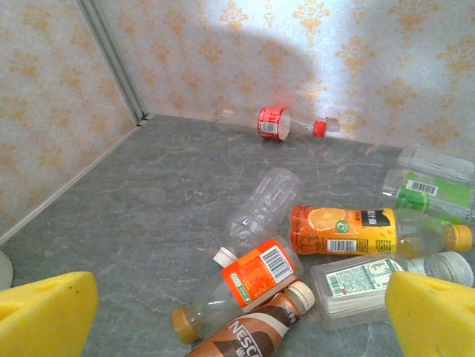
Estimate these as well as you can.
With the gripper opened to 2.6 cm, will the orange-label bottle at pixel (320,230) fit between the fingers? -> no
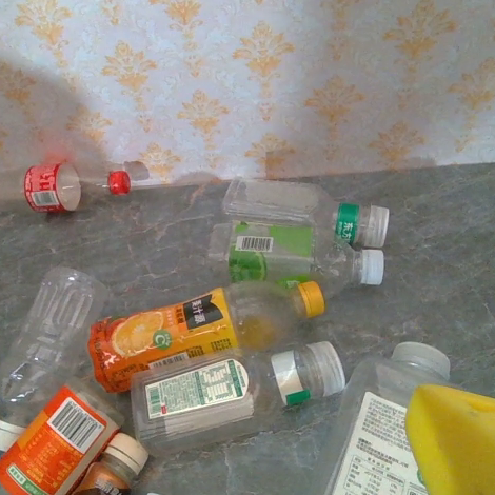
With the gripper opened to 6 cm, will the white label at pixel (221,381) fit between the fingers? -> yes
